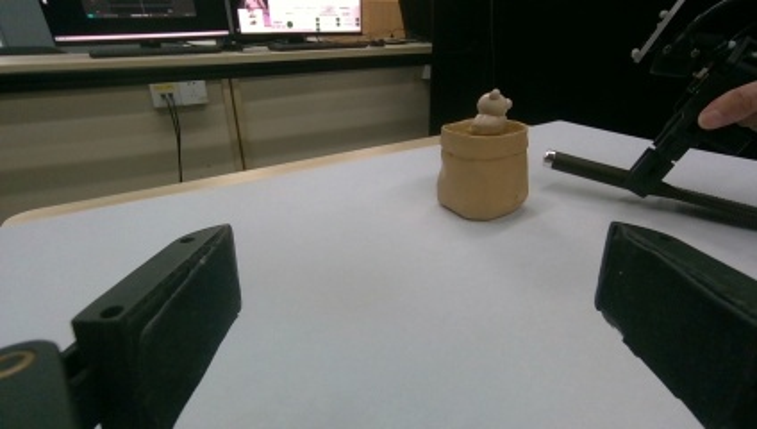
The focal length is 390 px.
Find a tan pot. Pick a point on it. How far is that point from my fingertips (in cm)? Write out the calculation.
Where the fingertips would meet: pixel (411, 240), depth ≈ 11.4 cm
Tan pot: pixel (482, 183), depth ≈ 33.0 cm
Forward = object depth - fingertip depth = 33.0 - 11.4 = 21.6 cm
Right of the fingertips ≈ 7.9 cm
Down from the fingertips ≈ -3.5 cm
Total distance = sqrt(forward^2 + right^2 + down^2) = sqrt(21.6^2 + 7.9^2 + (-3.5)^2) = 23.3 cm
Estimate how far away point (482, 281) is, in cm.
26.8
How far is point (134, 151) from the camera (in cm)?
129.6
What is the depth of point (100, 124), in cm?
122.0
